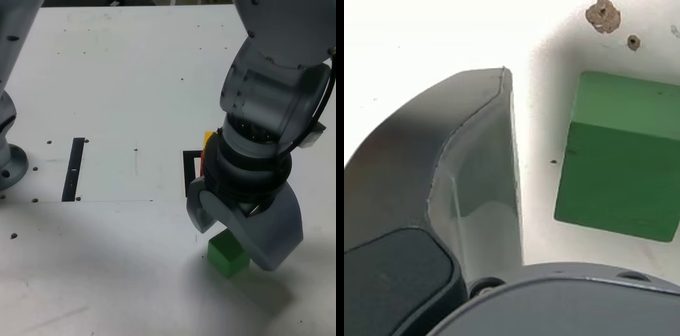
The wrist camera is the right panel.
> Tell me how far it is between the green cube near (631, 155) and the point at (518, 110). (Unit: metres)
0.059 metres
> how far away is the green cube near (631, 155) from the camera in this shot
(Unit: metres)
0.148 metres
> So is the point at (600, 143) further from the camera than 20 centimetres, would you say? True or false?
false
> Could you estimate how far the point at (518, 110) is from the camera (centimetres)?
19.3 centimetres
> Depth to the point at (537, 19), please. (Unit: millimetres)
169 millimetres
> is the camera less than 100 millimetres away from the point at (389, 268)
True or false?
true
